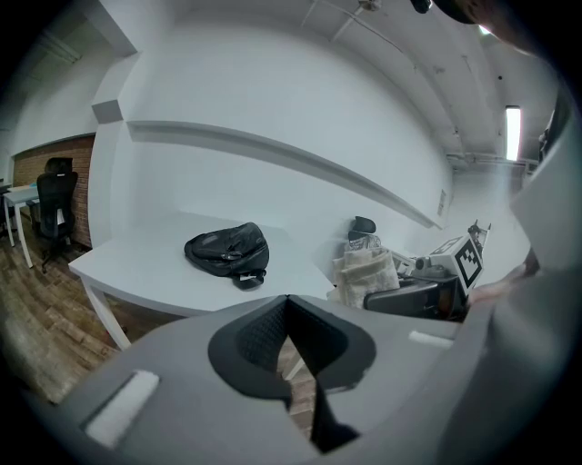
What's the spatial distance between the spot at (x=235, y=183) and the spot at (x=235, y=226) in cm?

37.7 centimeters.

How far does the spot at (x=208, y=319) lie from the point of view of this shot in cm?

6.5 centimeters.

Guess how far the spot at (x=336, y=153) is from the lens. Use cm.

110.2 centimeters.

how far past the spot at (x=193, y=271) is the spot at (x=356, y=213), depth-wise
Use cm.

110.8 centimeters.

